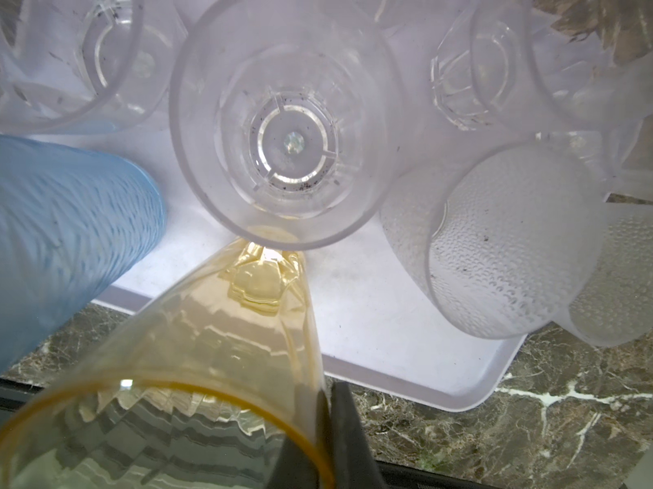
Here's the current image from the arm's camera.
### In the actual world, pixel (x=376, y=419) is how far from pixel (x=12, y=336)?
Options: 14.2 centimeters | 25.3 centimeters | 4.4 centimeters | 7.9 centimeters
25.3 centimeters

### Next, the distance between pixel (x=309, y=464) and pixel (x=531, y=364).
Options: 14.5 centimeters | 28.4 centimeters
28.4 centimeters

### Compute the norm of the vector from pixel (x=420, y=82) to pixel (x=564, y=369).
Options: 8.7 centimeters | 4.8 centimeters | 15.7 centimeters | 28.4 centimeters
28.4 centimeters

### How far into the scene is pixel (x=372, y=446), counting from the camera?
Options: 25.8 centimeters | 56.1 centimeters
25.8 centimeters

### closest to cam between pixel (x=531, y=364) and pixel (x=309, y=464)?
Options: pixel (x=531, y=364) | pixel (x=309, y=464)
pixel (x=309, y=464)

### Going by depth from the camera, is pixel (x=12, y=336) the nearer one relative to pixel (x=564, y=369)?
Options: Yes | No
Yes

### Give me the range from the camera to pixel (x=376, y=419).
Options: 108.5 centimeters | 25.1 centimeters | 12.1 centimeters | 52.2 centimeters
25.1 centimeters

